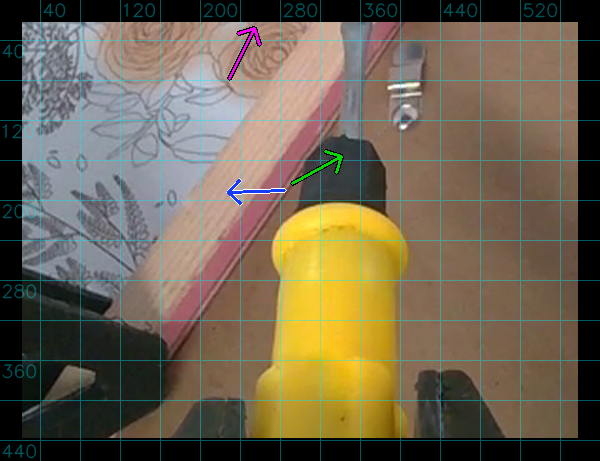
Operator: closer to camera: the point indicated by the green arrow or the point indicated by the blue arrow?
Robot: point indicated by the green arrow
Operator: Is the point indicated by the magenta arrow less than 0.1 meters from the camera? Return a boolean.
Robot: false
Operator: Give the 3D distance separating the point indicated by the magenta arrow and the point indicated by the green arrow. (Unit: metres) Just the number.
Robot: 0.112
